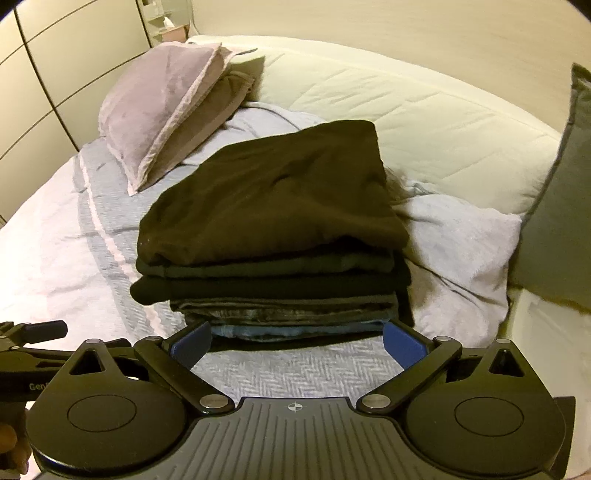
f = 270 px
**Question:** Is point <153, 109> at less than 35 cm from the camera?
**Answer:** nope

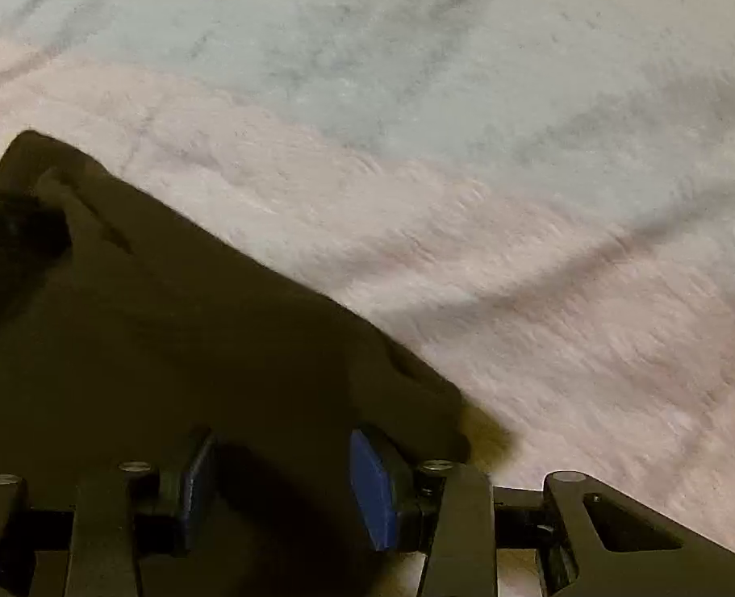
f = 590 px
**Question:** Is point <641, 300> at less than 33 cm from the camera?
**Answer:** yep

